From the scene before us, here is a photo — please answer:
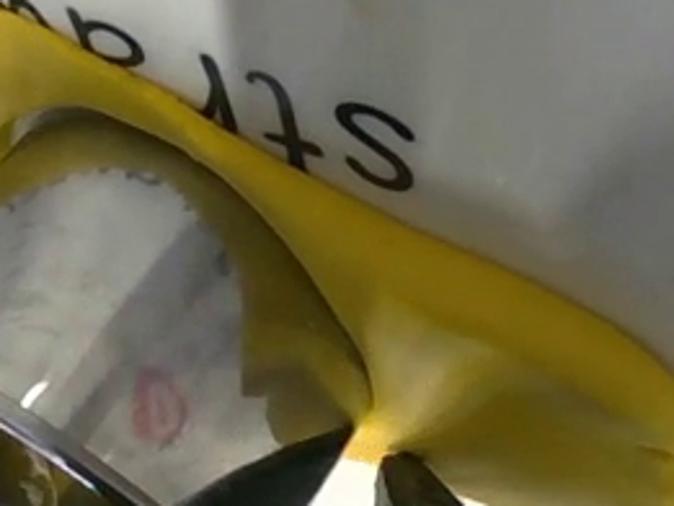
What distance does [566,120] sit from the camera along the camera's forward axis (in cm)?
8.7

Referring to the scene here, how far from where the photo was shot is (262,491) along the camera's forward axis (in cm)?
11.5

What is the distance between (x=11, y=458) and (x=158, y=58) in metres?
0.061

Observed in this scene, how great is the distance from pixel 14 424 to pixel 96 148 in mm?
32

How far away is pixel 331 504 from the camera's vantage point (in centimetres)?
19.3

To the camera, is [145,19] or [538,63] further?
[145,19]

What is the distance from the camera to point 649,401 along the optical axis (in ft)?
0.345

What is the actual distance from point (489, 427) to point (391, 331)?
0.052ft

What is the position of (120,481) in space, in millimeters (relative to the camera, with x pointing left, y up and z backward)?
(21, -22, -105)

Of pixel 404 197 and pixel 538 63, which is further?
pixel 404 197

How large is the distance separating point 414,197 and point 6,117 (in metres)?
0.053

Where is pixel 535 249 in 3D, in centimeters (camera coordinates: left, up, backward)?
(-1.8, 0.0, -10.2)

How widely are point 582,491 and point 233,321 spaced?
0.043 m

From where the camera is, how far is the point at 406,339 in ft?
0.384

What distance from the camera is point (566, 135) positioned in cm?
8.8

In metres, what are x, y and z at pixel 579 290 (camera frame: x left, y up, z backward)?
(-0.022, -0.004, -0.103)

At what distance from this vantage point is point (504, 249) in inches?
4.11

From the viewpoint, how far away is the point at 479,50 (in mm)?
86

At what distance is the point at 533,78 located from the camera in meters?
0.085
